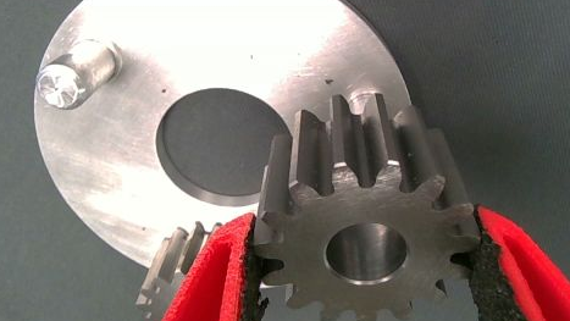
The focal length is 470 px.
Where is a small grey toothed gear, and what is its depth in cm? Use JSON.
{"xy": [364, 210], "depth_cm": 8.1}
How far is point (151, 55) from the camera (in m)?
0.153
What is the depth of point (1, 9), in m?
0.153
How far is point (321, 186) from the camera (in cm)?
8.1
